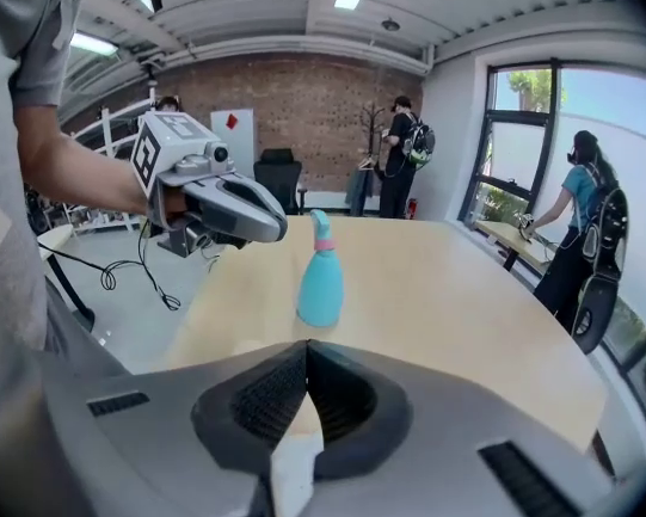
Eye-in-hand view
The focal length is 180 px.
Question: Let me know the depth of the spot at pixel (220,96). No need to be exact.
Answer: 1.8 m.

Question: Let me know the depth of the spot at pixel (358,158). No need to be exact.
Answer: 2.7 m.

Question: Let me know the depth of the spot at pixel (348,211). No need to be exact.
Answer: 3.2 m.

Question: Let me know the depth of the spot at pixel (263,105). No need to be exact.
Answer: 2.0 m.

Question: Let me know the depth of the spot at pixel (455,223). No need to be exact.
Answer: 2.2 m.

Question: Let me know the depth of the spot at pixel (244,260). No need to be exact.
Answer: 0.4 m.

